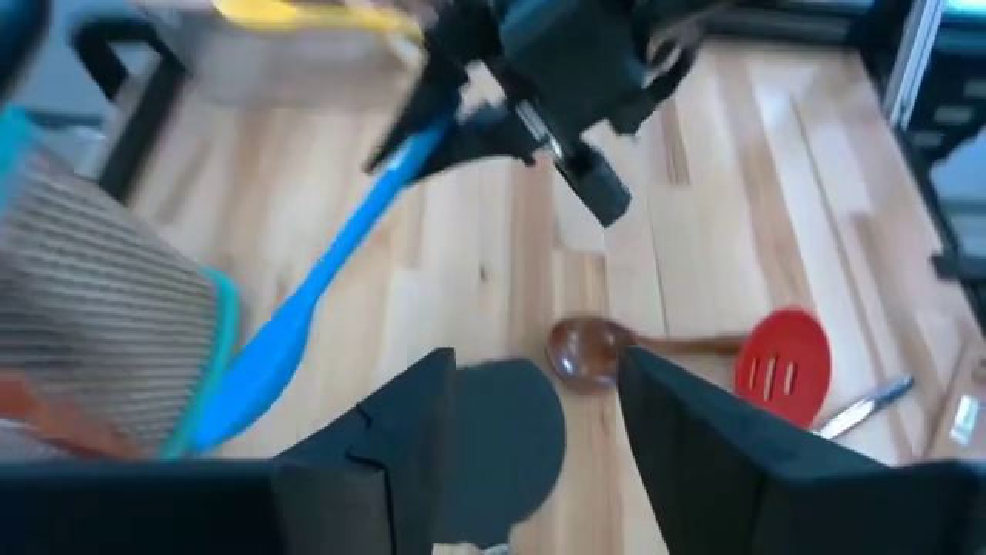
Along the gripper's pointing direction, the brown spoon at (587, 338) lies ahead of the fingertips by 23 cm.
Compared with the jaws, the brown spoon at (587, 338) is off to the right.
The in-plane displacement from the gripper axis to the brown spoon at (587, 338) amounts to 5 cm right and 10 cm down.
